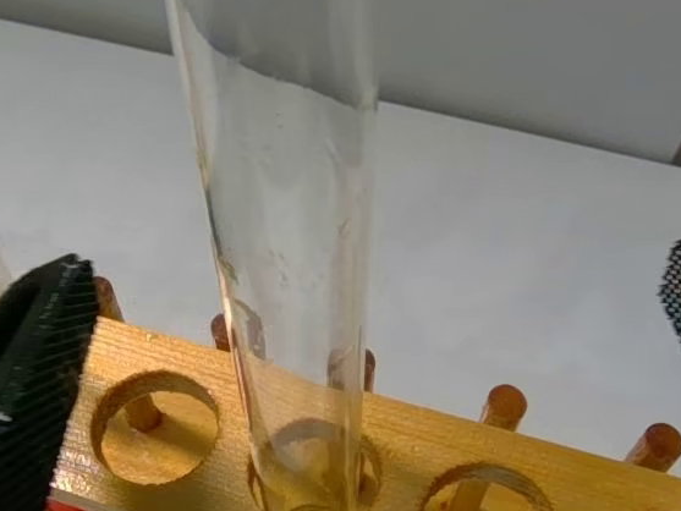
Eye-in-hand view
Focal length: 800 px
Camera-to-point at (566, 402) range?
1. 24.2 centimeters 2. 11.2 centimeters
1
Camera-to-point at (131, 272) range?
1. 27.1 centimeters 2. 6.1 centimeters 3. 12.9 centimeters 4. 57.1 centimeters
1
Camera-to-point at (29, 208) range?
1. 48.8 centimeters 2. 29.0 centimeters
2
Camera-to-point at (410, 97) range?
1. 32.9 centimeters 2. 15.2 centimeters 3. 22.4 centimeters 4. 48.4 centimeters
1
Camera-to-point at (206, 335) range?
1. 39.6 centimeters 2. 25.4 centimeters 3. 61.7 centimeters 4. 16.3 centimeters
2
